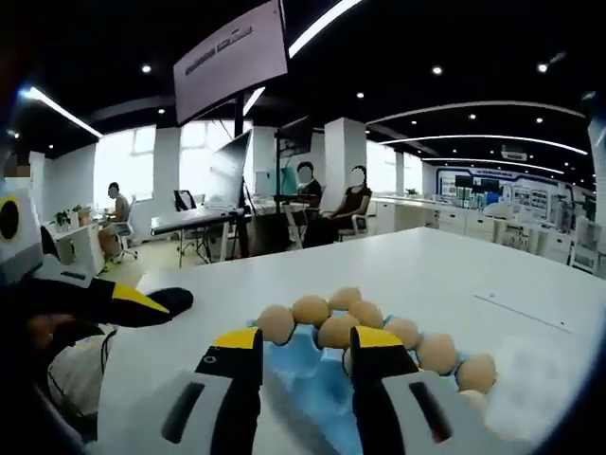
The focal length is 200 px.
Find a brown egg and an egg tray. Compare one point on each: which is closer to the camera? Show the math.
Brown egg: at (310, 310), depth ~ 20.6 cm
Egg tray: at (308, 388), depth ~ 12.8 cm
Depths: 12.8 < 20.6
Answer: egg tray
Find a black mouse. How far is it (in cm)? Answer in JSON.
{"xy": [175, 299], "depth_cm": 24.9}
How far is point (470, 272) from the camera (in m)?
0.371
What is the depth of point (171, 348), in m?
0.176
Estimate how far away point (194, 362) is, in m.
0.164
